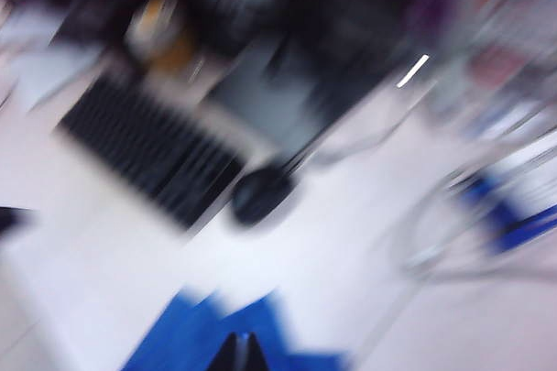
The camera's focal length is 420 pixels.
**Question:** Distance of the rag at (174,353) from the gripper fingertips?
[A] 44cm
[B] 63cm
**Answer:** A

